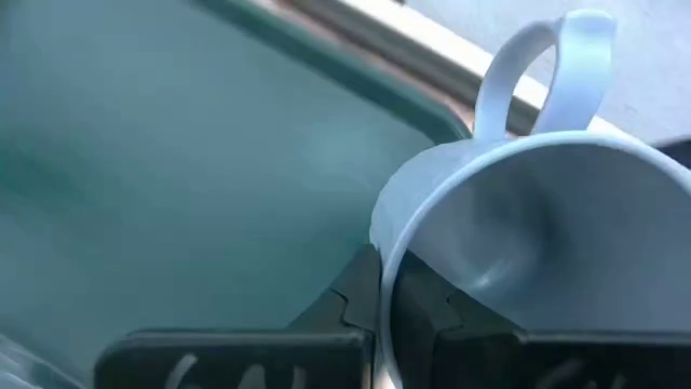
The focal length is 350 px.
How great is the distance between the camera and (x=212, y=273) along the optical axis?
285mm

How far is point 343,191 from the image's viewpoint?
0.937ft

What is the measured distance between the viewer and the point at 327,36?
27.6 cm

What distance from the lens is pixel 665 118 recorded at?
0.989 ft

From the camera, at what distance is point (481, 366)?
1.75 inches

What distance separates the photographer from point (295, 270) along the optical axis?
0.28 m

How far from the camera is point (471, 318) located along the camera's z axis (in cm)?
6.2

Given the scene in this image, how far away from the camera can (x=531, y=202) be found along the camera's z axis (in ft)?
0.46

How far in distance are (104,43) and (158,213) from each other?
15.9cm

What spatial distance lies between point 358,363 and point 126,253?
316mm

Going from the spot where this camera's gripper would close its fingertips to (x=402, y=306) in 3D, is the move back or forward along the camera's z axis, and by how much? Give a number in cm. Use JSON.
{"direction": "back", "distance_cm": 3.1}

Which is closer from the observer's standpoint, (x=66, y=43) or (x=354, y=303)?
(x=354, y=303)

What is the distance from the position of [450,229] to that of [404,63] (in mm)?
168

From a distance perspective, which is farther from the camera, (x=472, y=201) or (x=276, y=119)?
(x=276, y=119)

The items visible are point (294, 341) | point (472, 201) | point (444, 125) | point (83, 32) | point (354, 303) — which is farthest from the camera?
point (83, 32)

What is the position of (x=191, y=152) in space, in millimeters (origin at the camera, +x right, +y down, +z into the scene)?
(-131, -37, 294)

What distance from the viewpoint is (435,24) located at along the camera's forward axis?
285 mm

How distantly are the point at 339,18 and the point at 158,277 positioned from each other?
25.6 cm

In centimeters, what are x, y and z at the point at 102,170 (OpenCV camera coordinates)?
(-20.9, -2.2, 29.5)

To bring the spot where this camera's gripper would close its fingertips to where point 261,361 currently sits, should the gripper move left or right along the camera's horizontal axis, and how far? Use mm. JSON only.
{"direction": "left", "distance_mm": 19}

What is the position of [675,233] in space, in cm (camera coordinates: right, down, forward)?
(8.9, 1.0, 9.4)

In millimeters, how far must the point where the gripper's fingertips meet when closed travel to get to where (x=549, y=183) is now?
71

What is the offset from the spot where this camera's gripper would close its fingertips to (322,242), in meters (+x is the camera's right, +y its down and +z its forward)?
(-0.031, 0.019, 0.174)

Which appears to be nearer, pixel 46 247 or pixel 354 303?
pixel 354 303

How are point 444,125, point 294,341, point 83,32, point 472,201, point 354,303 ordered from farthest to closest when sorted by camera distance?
1. point 83,32
2. point 444,125
3. point 472,201
4. point 354,303
5. point 294,341

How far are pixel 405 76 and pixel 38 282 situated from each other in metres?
0.35

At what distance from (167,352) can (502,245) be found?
0.466 ft
